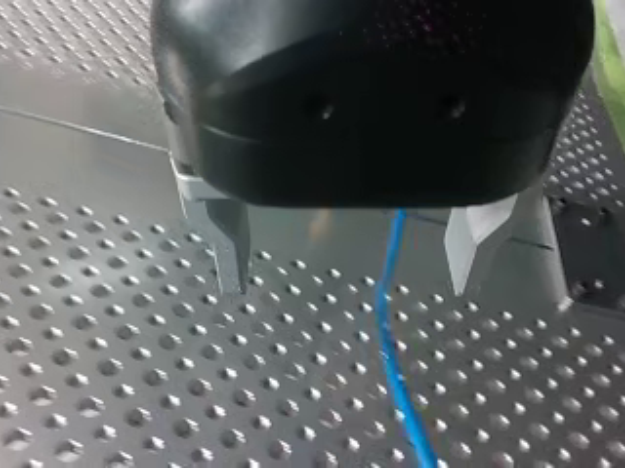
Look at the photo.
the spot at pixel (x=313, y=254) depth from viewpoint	13.2 in.
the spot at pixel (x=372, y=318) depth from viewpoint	12.2 in.
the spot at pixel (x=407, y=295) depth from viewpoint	12.9 in.
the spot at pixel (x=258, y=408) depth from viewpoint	10.2 in.
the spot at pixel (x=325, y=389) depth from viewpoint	10.7 in.
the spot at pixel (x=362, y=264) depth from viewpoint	13.3 in.
